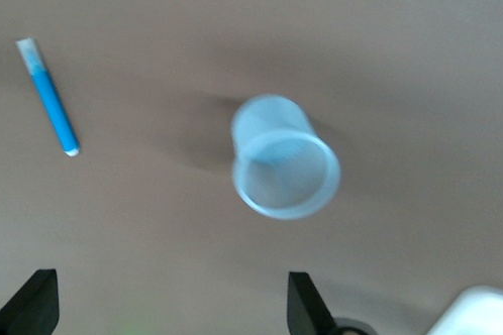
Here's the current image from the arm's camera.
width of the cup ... 3.4 in.
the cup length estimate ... 5.3 in.
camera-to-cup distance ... 17.0 in.
